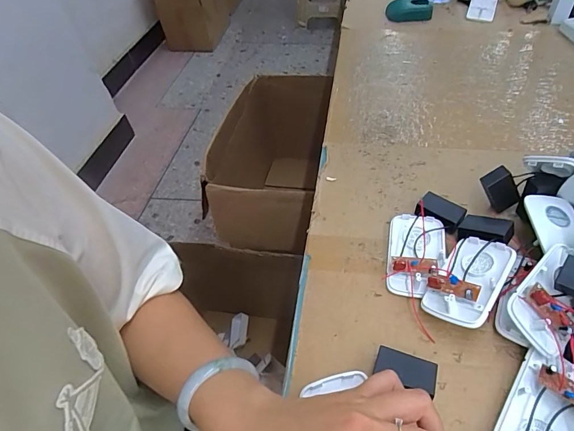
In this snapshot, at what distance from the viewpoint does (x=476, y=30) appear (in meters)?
0.722

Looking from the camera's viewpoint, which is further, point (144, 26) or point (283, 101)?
point (144, 26)

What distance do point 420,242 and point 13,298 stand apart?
325 millimetres

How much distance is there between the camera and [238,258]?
885 millimetres

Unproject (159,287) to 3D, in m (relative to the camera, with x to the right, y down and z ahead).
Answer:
(-0.111, 0.063, 0.362)

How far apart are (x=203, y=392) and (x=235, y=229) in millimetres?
827

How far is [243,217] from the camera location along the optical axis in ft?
3.475

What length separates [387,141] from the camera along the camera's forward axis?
0.507 metres

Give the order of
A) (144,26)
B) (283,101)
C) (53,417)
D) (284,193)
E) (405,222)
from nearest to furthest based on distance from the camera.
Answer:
(53,417), (405,222), (284,193), (283,101), (144,26)

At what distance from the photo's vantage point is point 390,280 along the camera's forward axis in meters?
0.354

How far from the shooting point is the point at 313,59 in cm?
220.4

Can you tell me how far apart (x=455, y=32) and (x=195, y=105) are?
150.5 centimetres

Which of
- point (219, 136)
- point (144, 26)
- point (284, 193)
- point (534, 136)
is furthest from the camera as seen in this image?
point (144, 26)

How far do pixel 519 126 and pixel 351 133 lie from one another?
0.245 metres

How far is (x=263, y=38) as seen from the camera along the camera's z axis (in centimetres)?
237.9

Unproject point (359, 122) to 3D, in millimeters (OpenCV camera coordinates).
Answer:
(108, -135, 538)

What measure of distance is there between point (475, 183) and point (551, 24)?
560 mm

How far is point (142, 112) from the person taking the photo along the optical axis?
6.454 feet

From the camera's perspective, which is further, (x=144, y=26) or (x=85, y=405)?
(x=144, y=26)

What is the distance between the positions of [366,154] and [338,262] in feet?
0.570

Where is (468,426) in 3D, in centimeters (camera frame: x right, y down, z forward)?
(13.9, 16.1, 27.7)

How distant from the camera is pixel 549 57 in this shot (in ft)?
2.077

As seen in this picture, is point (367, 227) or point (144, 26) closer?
point (367, 227)
